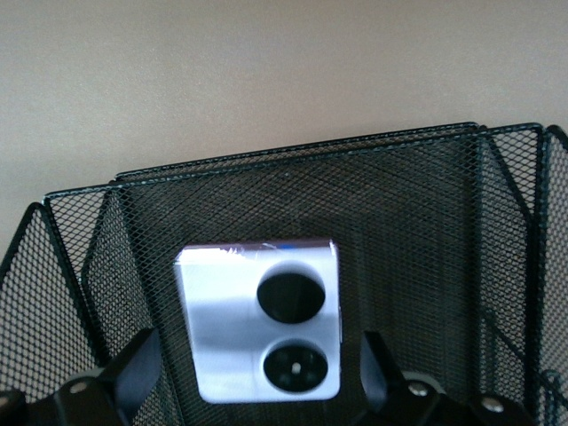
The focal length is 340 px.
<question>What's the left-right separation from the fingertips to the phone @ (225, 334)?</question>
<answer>left 18 millimetres</answer>
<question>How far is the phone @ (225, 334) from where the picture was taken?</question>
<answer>roughly 164 millimetres</answer>
